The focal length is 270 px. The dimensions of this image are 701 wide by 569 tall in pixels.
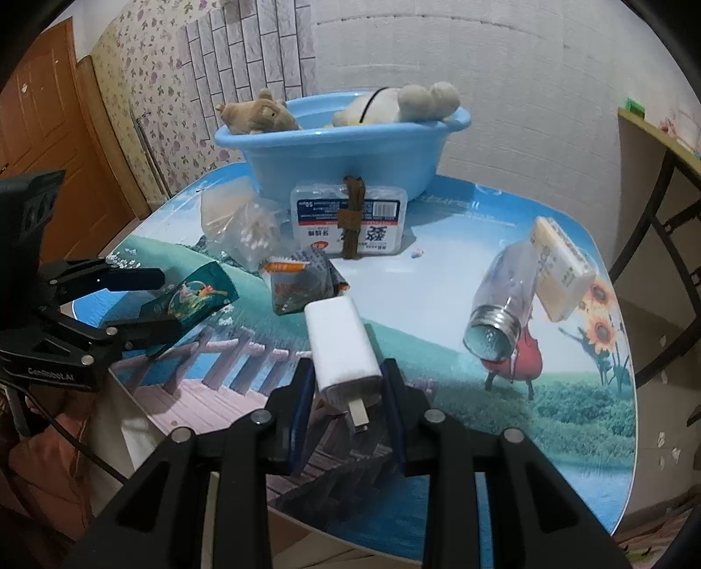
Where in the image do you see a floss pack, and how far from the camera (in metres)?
(315, 223), 0.180 metres

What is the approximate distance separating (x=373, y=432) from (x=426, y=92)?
0.198m

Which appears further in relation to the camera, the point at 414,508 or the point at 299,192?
the point at 299,192

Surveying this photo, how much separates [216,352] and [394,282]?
0.129 meters

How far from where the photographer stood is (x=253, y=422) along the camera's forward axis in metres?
0.072

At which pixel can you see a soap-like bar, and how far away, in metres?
(561, 272), 0.134 metres

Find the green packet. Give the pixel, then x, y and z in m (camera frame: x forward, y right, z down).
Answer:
(192, 303), at (0.169, -0.110, 0.006)

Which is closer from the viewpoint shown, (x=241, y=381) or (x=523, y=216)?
(x=241, y=381)

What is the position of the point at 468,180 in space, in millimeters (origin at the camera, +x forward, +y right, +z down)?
(709, 369, -352)

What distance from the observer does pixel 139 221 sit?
153.3cm

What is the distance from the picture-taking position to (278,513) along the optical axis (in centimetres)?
9.3

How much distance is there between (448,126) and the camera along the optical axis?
154mm

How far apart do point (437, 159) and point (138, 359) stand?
308mm

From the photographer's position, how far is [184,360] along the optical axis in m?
0.153

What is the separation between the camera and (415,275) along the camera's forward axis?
18.9 centimetres

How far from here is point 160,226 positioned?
0.288m

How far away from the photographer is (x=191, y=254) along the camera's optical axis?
0.231 metres

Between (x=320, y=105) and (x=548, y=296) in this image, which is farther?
(x=320, y=105)

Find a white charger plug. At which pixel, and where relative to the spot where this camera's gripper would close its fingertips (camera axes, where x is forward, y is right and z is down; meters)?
(343, 345), offset (-0.024, -0.003, -0.017)

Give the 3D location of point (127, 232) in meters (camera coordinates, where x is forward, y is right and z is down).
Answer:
(1.462, -1.632, -0.466)

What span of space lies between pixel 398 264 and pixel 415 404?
0.129 m
